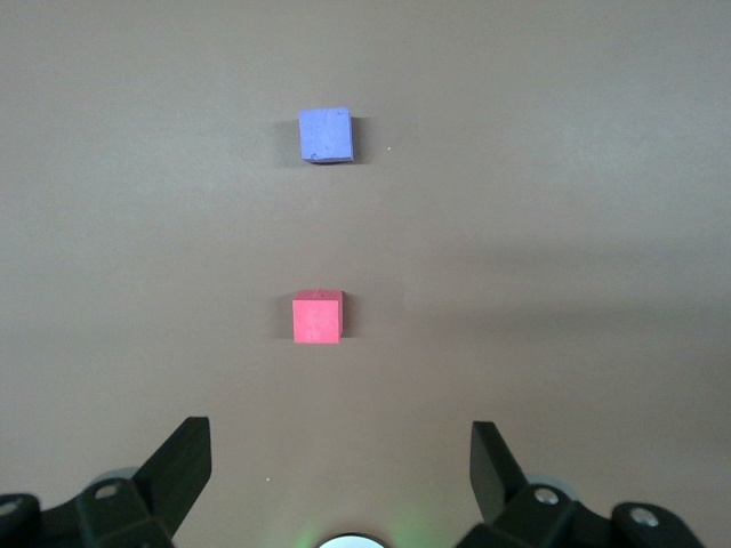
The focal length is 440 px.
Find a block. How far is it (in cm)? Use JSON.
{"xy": [326, 128], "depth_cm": 53.6}
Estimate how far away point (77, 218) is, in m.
0.619
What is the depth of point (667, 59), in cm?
57.1
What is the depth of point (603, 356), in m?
0.644
